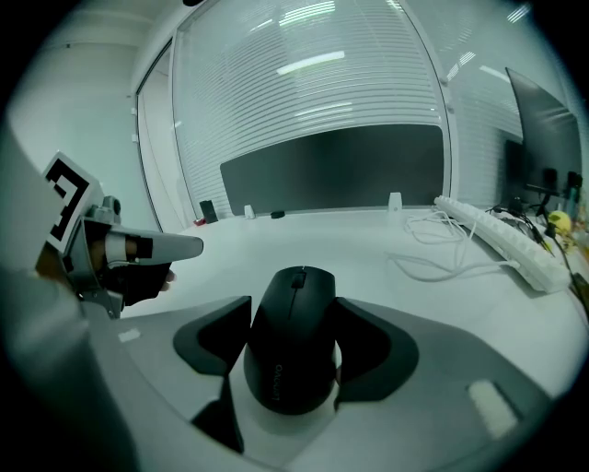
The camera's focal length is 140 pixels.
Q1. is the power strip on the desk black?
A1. No, it's white.

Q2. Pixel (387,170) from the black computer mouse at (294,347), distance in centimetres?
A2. 43.8

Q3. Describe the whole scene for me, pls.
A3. A gripper with black finger pads is closed around a black computer mouse over a white desk. At the back of the desk there's a dark panel in front of a glass partition with blinds, and a white power strip with cables runs along the right side. Another gripper-like device with a black-and-white square marker is on the left.

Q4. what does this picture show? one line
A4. A fisheye view of a gripper holding a black computer mouse above a white desk, with cables and a power strip on the right.

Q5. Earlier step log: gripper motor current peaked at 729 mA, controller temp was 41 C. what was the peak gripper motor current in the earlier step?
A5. 729 mA

